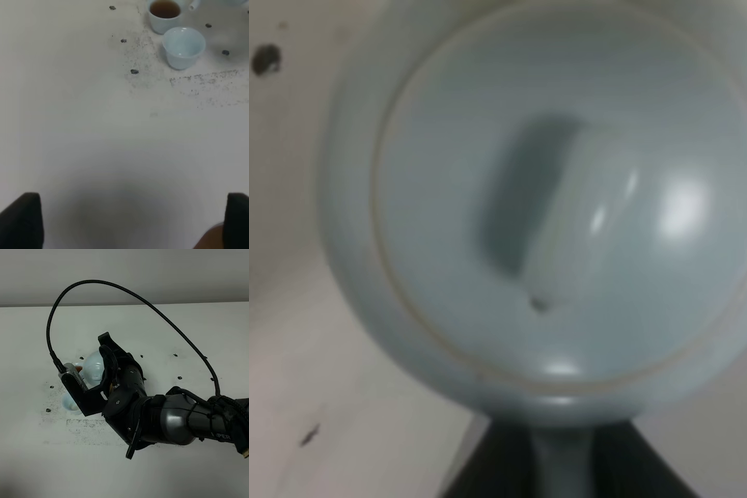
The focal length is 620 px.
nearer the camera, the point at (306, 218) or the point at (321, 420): the point at (306, 218)
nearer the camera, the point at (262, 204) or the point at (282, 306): the point at (262, 204)
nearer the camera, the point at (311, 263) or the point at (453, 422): the point at (311, 263)
